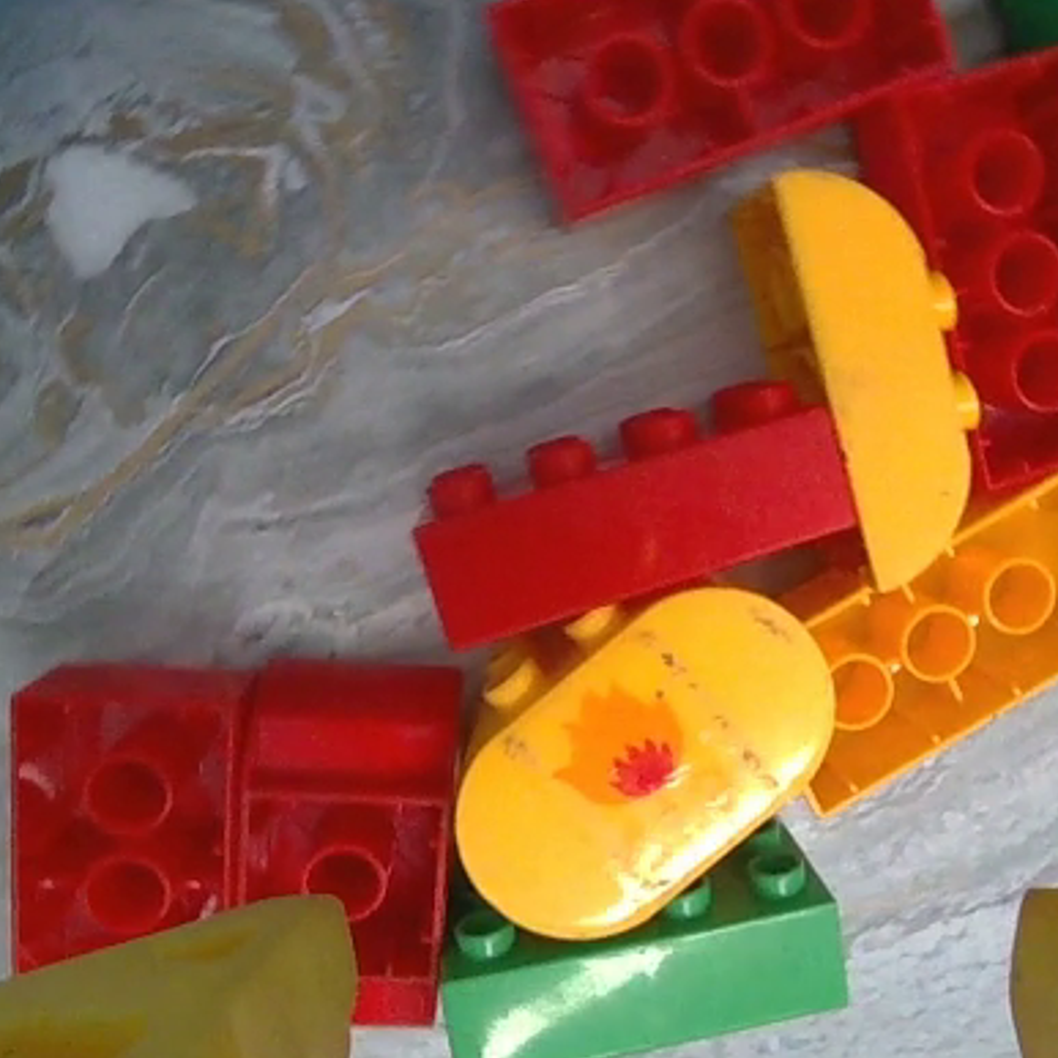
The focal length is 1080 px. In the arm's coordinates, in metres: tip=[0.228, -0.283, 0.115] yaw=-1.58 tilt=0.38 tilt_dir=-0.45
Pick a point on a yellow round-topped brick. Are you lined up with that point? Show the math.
Yellow round-topped brick: at (646, 739)
Spot straight below the gripper: (603, 737)
Error right in the image ~ 0.007 m
Error up in the image ~ -0.001 m
Image right, in the arm's axes = (cos(yaw), sin(yaw)) = (cos(-1.58), sin(-1.58)) = (-0.009, -1.000)
Image up, in the arm's axes = (-sin(yaw), cos(yaw)) = (1.000, -0.009)
Move = error right * image right + error up * image up = 0.007 * (-0.009, -1.000) + (-0.001) * (1.000, -0.009) = (-0.001, -0.007) m
Target = tip + move = (0.228, -0.283) + (-0.001, -0.007) = (0.227, -0.290) m
Distance to move = sqrt((-0.001)**2 + (-0.007)**2) = 0.007 m
Lined up (within 0.02 m)? 0.007 < 0.02, so yes
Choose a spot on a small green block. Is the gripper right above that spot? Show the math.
Small green block: at (744, 952)
Spot straight below the gripper: (603, 737)
Error right in the image ~ 0.022 m
Error up in the image ~ -0.037 m
Image right, in the arm's axes = (cos(yaw), sin(yaw)) = (cos(-1.58), sin(-1.58)) = (-0.009, -1.000)
Image up, in the arm's axes = (-sin(yaw), cos(yaw)) = (1.000, -0.009)
Move = error right * image right + error up * image up = 0.022 * (-0.009, -1.000) + (-0.037) * (1.000, -0.009) = (-0.037, -0.022) m
Target = tip + move = (0.228, -0.283) + (-0.037, -0.022) = (0.191, -0.305) m
Distance to move = sqrt((-0.037)**2 + (-0.022)**2) = 0.043 m
Lined up (within 0.02 m)? 0.043 >= 0.02, so no
